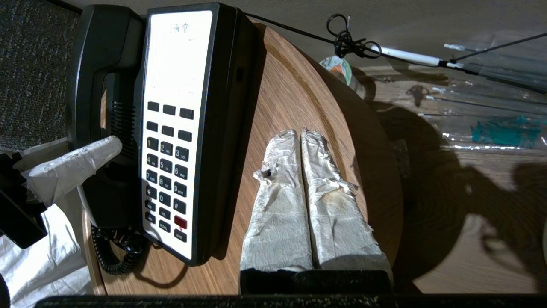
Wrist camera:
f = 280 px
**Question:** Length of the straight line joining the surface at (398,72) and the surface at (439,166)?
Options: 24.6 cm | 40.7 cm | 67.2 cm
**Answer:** 24.6 cm

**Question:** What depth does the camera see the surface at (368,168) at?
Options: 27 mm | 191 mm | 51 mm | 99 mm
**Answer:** 191 mm

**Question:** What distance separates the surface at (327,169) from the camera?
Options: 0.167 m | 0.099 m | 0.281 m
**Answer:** 0.099 m

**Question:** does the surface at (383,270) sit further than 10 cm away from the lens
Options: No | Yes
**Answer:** No

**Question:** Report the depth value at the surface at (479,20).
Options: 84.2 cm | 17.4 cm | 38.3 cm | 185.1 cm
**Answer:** 38.3 cm

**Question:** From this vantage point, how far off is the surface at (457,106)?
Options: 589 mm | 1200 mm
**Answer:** 589 mm

